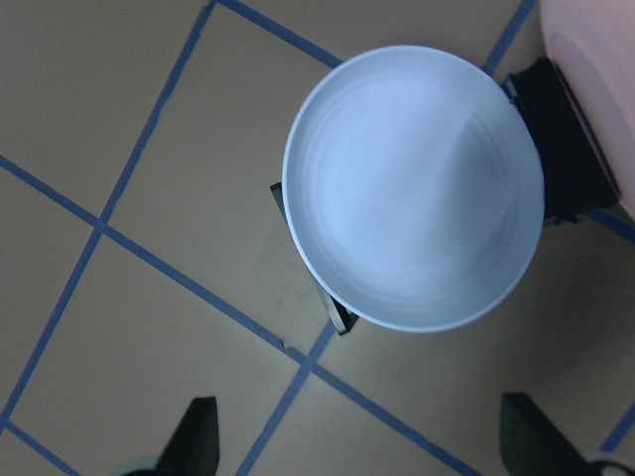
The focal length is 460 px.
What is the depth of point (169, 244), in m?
0.433
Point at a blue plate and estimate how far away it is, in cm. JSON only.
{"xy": [412, 188], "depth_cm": 36.4}
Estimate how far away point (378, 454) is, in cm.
42.5
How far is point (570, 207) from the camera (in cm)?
33.7
